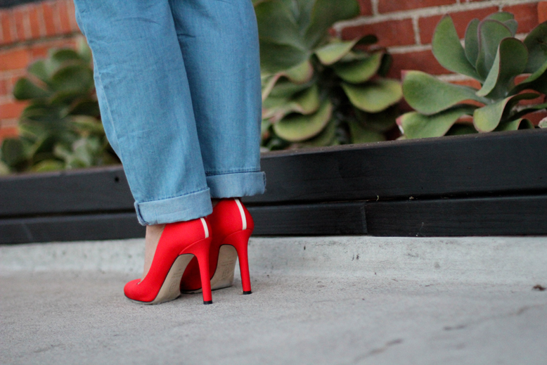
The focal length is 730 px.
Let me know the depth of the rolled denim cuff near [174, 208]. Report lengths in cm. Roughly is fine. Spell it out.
one hundred thirty centimetres
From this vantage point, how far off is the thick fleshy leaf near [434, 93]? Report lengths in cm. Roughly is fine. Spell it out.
one hundred fifty-four centimetres
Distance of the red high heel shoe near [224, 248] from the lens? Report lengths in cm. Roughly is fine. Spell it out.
one hundred forty-two centimetres
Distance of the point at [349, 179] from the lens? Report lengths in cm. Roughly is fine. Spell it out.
one hundred fifty-one centimetres
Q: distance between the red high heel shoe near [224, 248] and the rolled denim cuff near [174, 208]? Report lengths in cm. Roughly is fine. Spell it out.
seventeen centimetres
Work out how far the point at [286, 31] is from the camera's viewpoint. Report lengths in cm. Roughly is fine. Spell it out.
one hundred seventy-five centimetres
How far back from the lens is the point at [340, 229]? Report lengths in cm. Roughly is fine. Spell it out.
one hundred fifty-two centimetres
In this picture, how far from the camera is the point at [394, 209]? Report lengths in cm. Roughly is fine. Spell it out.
one hundred forty-six centimetres
